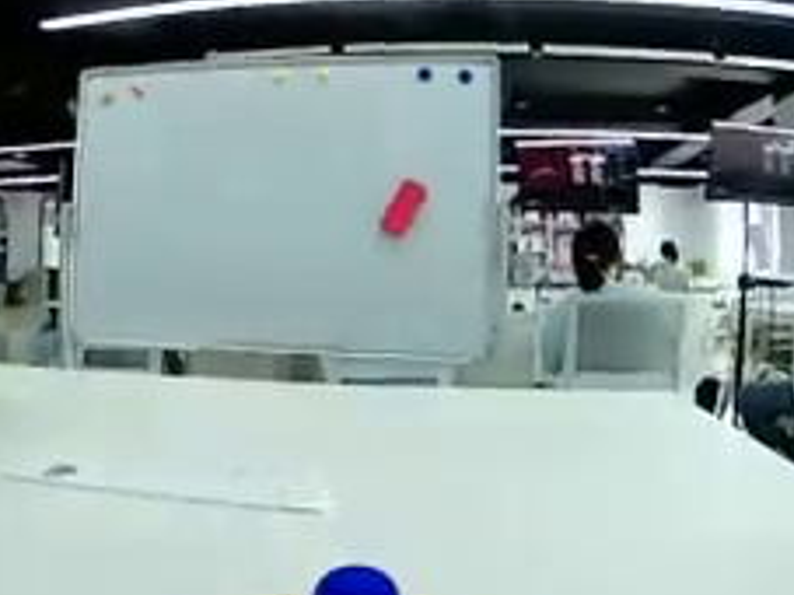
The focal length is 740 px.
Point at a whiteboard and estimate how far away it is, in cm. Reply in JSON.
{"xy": [229, 180], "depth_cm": 147.5}
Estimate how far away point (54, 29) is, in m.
4.50
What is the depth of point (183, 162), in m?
1.49
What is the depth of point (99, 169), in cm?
152.8
